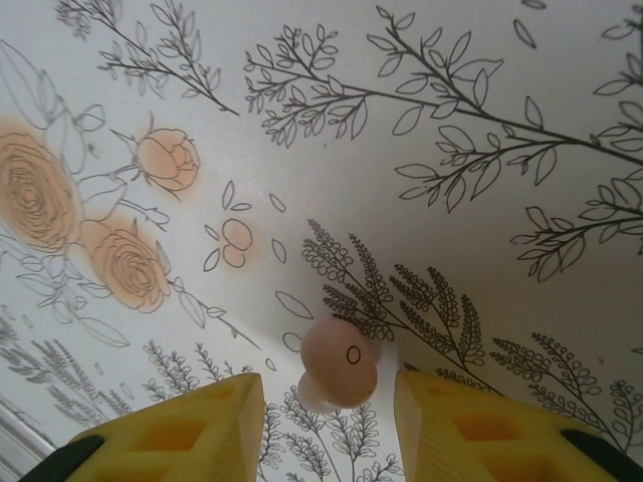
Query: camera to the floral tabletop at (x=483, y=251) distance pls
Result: 3.2 in
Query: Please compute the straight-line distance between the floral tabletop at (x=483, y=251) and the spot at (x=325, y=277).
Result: 1.4 in
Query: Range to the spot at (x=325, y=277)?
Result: 3.8 in
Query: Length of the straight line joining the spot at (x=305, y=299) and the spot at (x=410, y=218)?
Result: 1.3 in
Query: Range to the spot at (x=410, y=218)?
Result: 3.3 in
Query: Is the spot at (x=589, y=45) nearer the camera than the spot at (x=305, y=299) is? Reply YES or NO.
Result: YES
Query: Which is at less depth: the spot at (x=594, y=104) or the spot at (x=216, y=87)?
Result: the spot at (x=594, y=104)
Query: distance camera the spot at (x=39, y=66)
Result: 4.1 in
